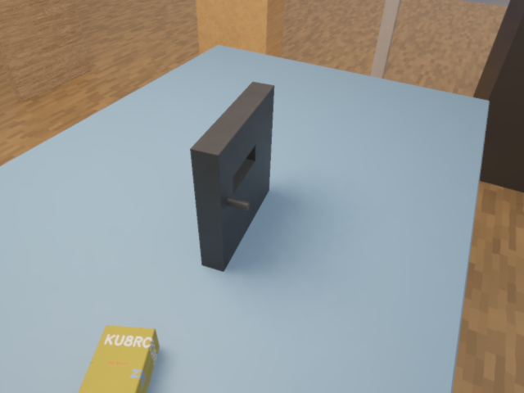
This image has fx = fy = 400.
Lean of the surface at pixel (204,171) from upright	0 deg
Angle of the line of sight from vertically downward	51 deg
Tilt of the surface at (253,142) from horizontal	90 deg
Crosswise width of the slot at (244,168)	0.023 m
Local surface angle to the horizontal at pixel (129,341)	0 deg
